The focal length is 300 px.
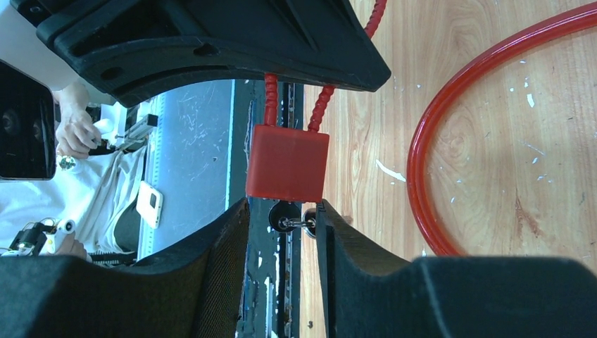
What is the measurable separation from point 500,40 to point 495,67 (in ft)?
0.062

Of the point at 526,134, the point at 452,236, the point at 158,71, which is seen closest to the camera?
the point at 158,71

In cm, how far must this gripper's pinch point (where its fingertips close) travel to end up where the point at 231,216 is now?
3.8

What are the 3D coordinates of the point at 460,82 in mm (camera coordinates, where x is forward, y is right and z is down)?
(216, 118, -61)

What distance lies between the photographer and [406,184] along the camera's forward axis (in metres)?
0.236

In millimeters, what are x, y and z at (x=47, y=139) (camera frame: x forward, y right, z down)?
(129, -106, -12)

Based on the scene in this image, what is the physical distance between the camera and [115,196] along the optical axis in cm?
103.9

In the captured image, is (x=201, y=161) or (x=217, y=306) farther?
(x=201, y=161)

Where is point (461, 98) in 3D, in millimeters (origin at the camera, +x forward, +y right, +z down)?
(220, 121, -50)

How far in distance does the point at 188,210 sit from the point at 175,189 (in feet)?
0.270

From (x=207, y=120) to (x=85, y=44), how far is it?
1.522 feet

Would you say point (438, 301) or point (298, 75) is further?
point (298, 75)

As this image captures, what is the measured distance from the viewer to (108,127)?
0.984m

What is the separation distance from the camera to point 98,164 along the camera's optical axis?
1040 mm

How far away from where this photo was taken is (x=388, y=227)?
0.253 metres

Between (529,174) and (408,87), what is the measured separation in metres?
0.111

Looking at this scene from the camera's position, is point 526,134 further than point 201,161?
No

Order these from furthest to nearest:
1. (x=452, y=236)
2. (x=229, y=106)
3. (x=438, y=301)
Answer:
(x=229, y=106) → (x=452, y=236) → (x=438, y=301)

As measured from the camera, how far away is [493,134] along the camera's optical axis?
0.202m

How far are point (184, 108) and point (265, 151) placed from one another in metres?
0.577

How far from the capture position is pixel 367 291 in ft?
0.154

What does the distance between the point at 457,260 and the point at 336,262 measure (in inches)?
1.72

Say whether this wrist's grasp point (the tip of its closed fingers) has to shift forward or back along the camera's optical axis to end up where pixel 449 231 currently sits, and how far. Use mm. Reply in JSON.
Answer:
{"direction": "forward", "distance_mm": 67}

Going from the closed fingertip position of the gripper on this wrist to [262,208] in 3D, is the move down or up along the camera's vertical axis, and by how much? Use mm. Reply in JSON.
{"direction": "down", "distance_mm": 33}

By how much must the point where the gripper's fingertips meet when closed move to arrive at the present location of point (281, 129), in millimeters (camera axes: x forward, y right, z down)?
(-24, 0, -35)

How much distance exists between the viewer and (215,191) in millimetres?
486

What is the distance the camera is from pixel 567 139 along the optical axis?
0.569 ft
